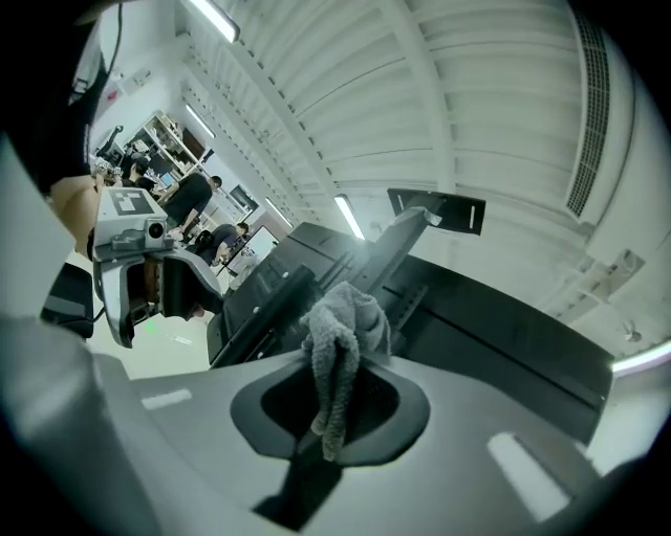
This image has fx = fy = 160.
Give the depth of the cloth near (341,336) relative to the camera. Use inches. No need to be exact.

3 inches.

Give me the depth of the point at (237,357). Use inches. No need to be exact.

11 inches.

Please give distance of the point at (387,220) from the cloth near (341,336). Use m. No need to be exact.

2.41 metres.

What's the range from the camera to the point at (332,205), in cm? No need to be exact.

282 centimetres.

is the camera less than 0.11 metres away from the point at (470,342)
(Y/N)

N.

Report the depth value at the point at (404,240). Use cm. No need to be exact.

29 centimetres.

